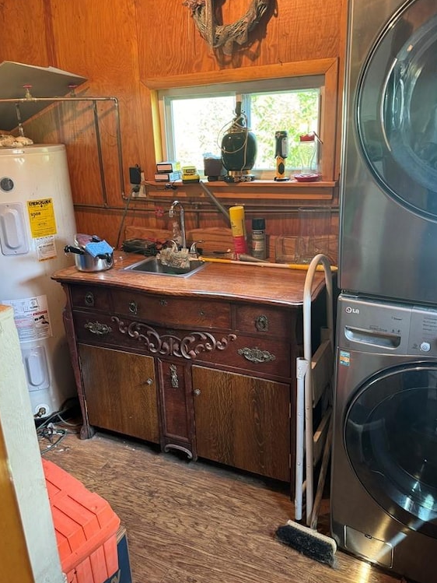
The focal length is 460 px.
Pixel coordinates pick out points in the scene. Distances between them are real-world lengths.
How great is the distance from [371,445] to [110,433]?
1446 mm

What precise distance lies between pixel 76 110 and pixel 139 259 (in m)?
1.00

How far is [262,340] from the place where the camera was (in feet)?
6.03

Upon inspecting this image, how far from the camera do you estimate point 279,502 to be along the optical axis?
6.54 ft

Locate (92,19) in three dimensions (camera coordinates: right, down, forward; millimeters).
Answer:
(-671, -1446, 2392)

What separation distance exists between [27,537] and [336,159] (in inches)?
71.1

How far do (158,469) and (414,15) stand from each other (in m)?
2.02

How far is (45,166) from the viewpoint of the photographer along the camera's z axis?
2346 mm

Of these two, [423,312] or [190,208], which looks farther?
[190,208]

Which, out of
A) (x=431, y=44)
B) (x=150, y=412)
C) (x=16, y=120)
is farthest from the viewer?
(x=16, y=120)

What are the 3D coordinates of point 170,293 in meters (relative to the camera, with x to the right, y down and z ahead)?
(-0.20, 0.01, 1.89)

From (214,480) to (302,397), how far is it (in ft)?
2.43

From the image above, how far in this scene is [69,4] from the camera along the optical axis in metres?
2.42

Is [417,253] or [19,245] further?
[19,245]

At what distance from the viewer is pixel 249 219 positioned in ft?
7.63

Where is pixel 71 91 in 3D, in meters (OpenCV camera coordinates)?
(-0.84, -1.14, 2.58)

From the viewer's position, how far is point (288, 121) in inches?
86.3

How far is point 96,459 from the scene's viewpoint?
7.50ft

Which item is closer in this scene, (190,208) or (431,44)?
(431,44)

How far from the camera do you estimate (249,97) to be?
2.23m

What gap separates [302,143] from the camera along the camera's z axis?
2179mm

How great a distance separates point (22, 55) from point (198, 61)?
119cm

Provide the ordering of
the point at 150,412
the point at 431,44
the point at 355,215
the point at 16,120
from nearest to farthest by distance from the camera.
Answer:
the point at 431,44, the point at 355,215, the point at 150,412, the point at 16,120
